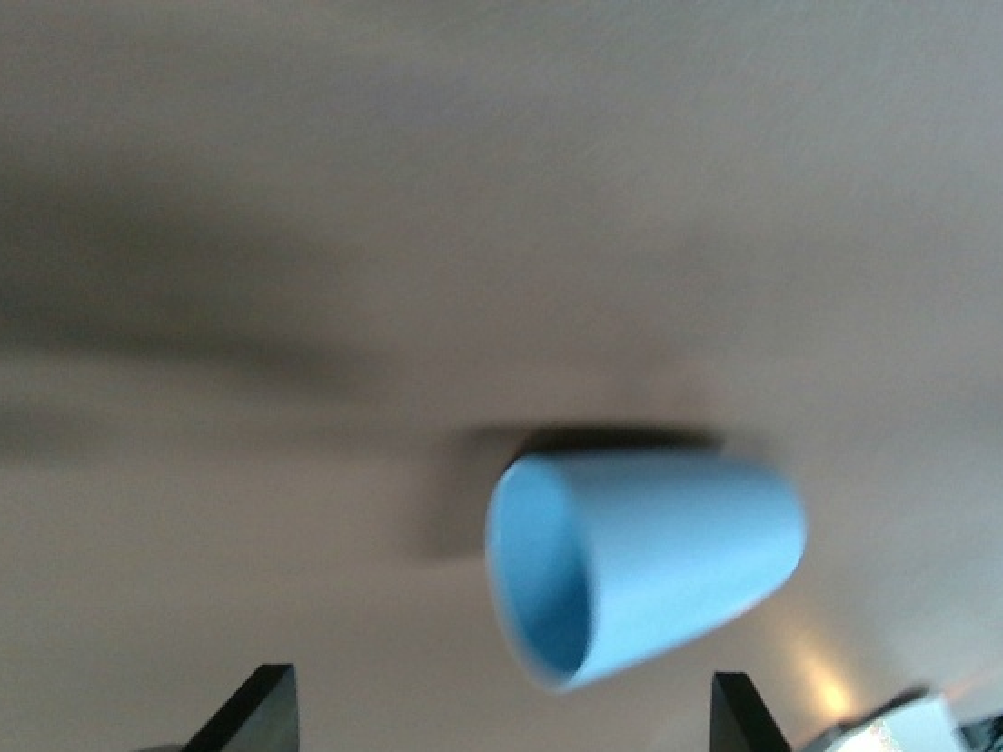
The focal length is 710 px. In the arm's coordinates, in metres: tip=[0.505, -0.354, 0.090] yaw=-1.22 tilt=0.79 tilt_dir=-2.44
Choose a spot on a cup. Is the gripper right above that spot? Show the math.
Cup: at (644, 562)
Going straight down, the gripper lands at: (412, 422)
Offset right in the picture ≈ 0.055 m
Offset up in the picture ≈ -0.017 m
Picture right, in the arm's axes = (cos(yaw), sin(yaw)) = (cos(-1.22), sin(-1.22)) = (0.344, -0.939)
Picture up, in the arm's axes = (-sin(yaw), cos(yaw)) = (0.939, 0.344)
Move = offset right * picture right + offset up * picture up = 0.055 * (0.344, -0.939) + (-0.017) * (0.939, 0.344) = (0.003, -0.057) m
Goal = tip + move = (0.505, -0.354) + (0.003, -0.057) = (0.508, -0.411) m
Length of the move = sqrt(0.003^2 + (-0.057)^2) = 0.057 m
Lined up (within 0.02 m)? 0.057 >= 0.02, so no
